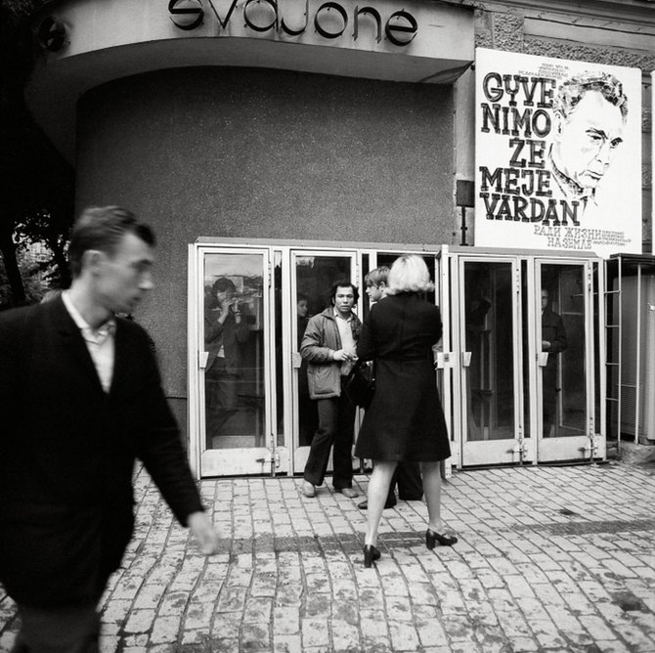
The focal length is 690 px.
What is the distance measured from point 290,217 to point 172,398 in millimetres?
2267

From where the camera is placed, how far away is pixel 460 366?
23.0ft

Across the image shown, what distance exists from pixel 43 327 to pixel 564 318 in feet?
20.9

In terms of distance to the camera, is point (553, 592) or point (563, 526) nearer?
point (553, 592)

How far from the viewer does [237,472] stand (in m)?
6.64

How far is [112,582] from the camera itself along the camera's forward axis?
3.98 m

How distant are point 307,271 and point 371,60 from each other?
2313mm

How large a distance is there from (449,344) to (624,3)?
4.66m

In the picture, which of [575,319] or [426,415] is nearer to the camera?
[426,415]

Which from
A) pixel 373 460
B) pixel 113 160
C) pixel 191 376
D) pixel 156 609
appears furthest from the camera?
pixel 113 160

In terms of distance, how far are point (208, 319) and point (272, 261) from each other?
821 mm

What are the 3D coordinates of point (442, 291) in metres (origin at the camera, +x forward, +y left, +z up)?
(6.50, -1.08, 0.32)

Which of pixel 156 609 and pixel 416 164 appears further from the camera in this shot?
pixel 416 164

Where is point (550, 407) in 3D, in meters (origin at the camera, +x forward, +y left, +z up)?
(7.36, -2.37, -0.86)

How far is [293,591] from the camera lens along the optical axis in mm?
3816

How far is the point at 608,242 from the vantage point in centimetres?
794

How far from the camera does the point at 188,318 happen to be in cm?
667

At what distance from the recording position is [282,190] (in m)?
7.35

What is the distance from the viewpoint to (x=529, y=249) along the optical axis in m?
7.26

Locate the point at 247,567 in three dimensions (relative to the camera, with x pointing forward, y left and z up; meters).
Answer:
(4.20, 0.48, -1.46)

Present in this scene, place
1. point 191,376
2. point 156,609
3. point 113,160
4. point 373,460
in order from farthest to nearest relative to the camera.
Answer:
point 113,160, point 191,376, point 373,460, point 156,609

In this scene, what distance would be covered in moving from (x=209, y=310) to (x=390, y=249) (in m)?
1.86

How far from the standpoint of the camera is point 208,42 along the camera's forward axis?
677 centimetres
